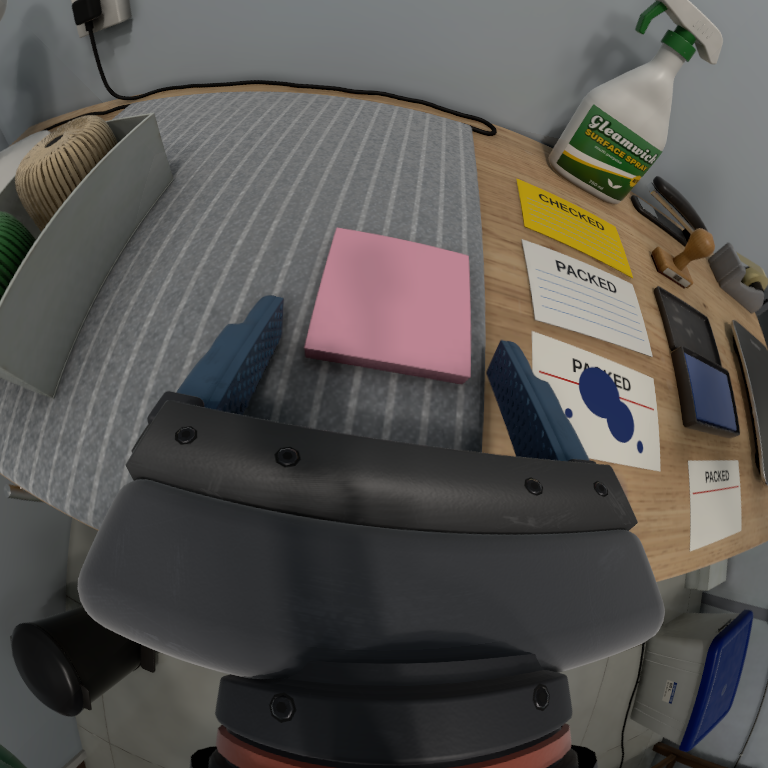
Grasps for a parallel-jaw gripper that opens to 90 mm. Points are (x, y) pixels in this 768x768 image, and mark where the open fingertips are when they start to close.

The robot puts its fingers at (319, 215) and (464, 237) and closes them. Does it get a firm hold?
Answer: No

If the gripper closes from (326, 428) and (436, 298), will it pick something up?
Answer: No

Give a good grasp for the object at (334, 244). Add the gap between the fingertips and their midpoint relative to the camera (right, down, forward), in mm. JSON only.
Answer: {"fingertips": [[307, 286], [477, 319]], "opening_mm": 90, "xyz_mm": [5, -42, 168]}

